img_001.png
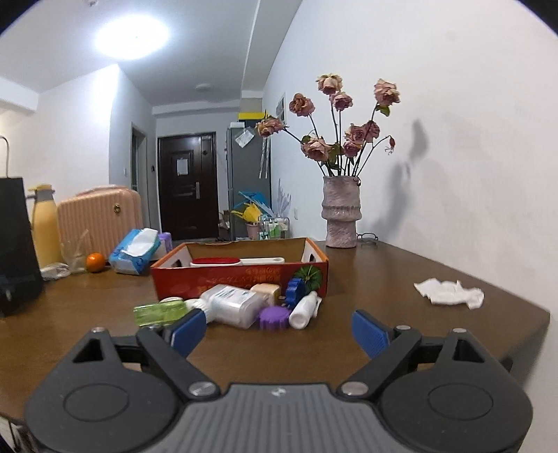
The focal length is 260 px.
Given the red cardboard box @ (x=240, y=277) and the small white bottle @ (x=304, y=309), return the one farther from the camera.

red cardboard box

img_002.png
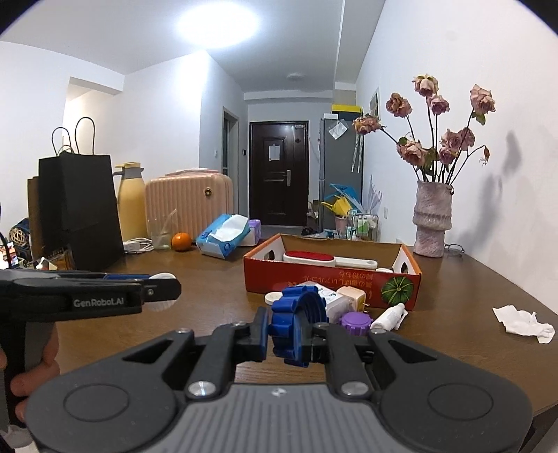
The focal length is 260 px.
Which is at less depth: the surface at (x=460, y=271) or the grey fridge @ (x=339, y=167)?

surface at (x=460, y=271)

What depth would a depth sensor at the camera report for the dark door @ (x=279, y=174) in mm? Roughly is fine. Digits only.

4978

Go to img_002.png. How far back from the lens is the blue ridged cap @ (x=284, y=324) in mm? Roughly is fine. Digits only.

119

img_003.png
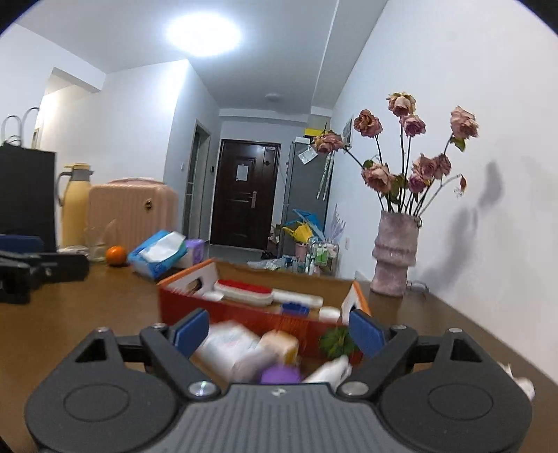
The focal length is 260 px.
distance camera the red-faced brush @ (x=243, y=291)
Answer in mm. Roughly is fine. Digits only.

537

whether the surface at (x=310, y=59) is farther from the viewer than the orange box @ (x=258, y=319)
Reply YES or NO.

YES

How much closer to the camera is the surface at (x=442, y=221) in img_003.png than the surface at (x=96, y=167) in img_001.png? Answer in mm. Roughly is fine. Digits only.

1588

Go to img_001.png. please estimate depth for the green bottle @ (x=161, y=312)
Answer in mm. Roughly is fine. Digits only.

377

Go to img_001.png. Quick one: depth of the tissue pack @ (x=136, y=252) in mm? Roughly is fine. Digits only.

617

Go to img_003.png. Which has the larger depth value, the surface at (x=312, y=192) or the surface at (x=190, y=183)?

surface at (x=190, y=183)

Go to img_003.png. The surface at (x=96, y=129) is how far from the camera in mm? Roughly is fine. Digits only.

2547

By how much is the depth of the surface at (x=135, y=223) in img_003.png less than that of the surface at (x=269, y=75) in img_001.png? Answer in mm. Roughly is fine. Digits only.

2222

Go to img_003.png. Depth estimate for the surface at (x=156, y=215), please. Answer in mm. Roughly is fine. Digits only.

687

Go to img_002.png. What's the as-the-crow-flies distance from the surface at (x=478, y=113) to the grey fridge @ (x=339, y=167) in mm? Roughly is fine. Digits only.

2789

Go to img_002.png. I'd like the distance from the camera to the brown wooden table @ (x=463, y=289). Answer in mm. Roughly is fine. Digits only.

494

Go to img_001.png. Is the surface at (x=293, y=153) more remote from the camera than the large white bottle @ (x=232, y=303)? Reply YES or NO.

YES

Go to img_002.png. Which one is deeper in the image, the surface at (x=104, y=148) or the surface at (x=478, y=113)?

surface at (x=104, y=148)

